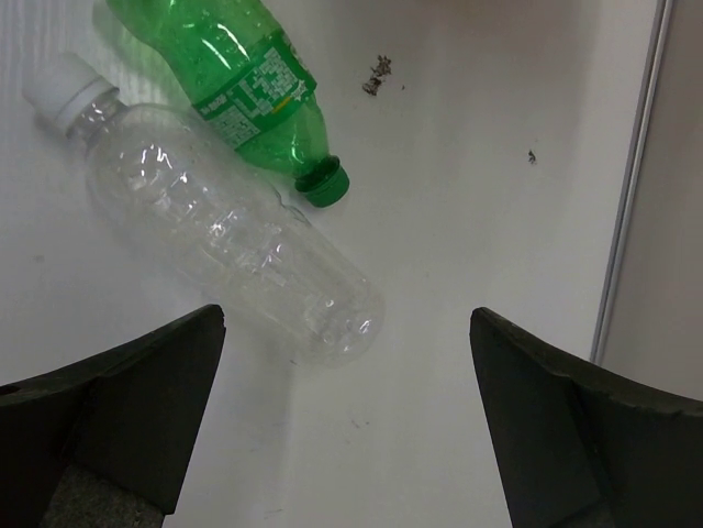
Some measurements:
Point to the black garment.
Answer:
I don't see the black garment anywhere in the frame.
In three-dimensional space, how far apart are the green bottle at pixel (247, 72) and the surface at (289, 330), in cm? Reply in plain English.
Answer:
Straight-line distance, the green bottle at pixel (247, 72) to the surface at (289, 330): 16.5 cm.
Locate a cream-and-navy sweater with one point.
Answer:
I can't tell, because I don't see any cream-and-navy sweater.
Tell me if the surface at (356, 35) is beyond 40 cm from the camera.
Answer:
no
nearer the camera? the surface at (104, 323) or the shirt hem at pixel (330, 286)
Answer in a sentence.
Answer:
I'd need a view that shows the shirt hem, and this one doesn't.
